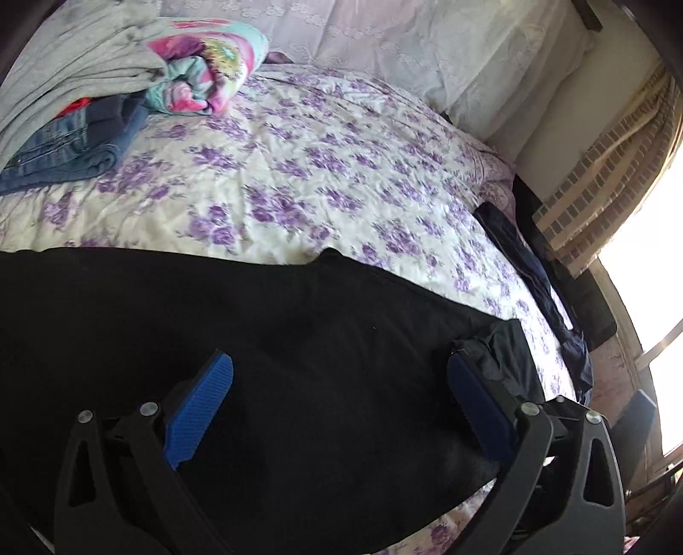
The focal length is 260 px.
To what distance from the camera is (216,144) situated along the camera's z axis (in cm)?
24.4

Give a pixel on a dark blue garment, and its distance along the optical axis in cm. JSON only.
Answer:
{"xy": [534, 273], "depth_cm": 51.6}

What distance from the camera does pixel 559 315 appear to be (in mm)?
495

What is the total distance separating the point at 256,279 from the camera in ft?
0.552

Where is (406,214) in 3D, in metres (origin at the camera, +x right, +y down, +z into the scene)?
(0.100, -0.100, 0.375)

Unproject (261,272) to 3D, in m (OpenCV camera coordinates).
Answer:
(-0.052, -0.006, 0.172)

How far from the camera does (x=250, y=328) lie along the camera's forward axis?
0.156 m

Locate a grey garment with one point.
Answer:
(77, 60)

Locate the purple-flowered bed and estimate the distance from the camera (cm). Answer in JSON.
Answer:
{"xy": [299, 171], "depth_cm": 31.2}

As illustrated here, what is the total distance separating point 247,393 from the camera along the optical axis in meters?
0.130

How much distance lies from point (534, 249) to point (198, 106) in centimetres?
109.0

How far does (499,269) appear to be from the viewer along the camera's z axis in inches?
18.63

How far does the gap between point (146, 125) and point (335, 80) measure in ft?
1.581

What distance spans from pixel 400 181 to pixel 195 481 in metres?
0.495

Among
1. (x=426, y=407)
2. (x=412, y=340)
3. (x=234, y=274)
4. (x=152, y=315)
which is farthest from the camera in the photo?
(x=412, y=340)

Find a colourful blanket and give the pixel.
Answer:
(205, 73)

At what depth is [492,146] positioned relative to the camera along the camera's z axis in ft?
2.661

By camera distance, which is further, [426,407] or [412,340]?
[412,340]

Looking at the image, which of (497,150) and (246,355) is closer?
(246,355)

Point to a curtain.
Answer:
[606, 162]

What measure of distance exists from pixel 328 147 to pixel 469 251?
0.308 meters

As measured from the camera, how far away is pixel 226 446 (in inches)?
4.17

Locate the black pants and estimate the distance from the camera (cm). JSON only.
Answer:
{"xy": [278, 342], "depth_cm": 16.1}
